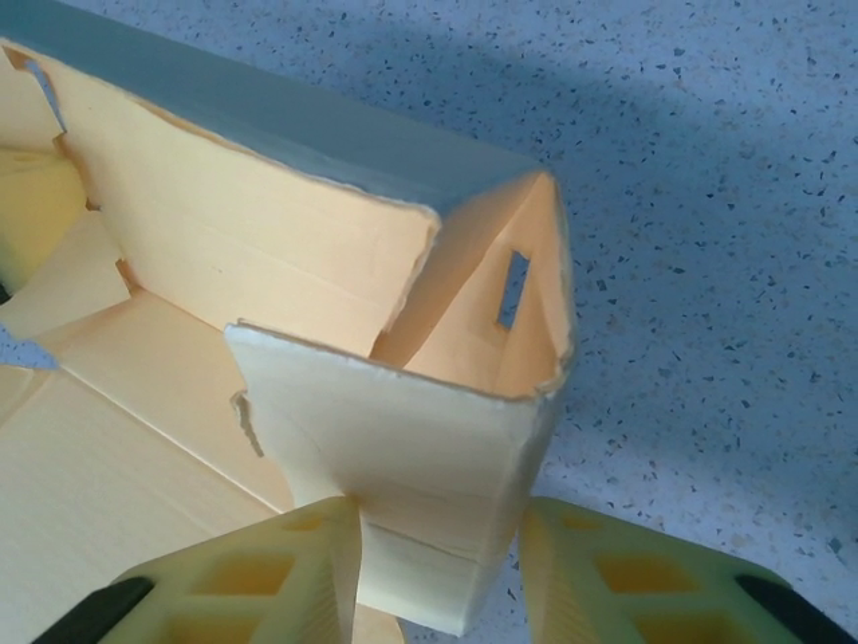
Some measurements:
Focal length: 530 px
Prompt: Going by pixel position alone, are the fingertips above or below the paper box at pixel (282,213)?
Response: Below

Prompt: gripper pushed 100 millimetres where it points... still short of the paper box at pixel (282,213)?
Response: No

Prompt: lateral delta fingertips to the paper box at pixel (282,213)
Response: Left: 4 centimetres

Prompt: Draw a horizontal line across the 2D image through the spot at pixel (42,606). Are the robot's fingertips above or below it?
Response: Above

